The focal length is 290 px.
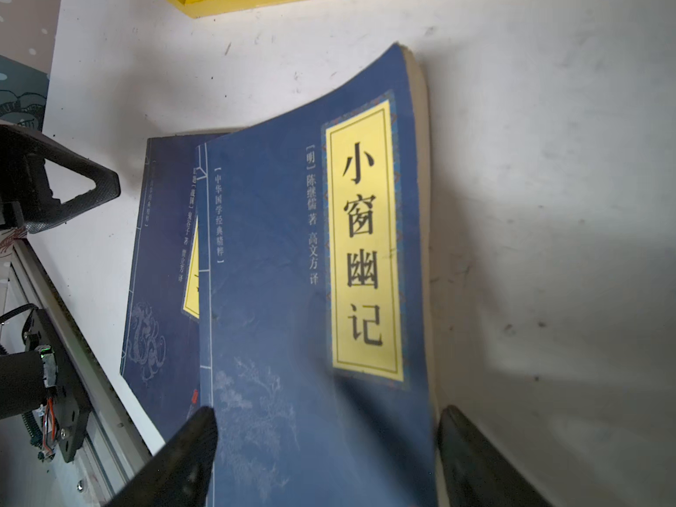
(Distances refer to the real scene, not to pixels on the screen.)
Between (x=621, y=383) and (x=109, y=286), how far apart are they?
0.36 meters

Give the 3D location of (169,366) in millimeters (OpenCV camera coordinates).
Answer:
(-113, 71, 194)

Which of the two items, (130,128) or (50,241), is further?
(50,241)

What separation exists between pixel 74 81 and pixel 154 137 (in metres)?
0.26

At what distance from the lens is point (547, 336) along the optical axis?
0.10 metres

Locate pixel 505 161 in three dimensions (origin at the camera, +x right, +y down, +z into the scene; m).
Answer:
(0.057, -0.029, 0.103)

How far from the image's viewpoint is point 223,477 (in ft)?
0.48

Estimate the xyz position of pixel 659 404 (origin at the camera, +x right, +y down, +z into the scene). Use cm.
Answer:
(8.8, 3.9, 8.5)

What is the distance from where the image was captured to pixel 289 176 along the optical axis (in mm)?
128

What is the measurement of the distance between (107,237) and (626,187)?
14.59 inches

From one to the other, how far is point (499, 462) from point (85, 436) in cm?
39.7

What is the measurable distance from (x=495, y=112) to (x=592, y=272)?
57 millimetres

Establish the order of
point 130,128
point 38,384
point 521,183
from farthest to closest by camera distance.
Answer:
1. point 38,384
2. point 130,128
3. point 521,183

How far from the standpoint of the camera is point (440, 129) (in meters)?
0.11

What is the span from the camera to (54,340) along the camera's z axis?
1.123ft

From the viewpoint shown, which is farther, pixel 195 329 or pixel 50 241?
pixel 50 241

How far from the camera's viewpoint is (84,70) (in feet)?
1.12

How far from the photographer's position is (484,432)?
0.11 metres

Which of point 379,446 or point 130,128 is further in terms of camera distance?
point 130,128

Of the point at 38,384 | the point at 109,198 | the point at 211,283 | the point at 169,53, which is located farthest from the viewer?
the point at 38,384

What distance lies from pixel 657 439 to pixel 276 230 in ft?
0.45

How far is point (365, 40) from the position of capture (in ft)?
0.43

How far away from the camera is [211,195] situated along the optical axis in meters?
0.16
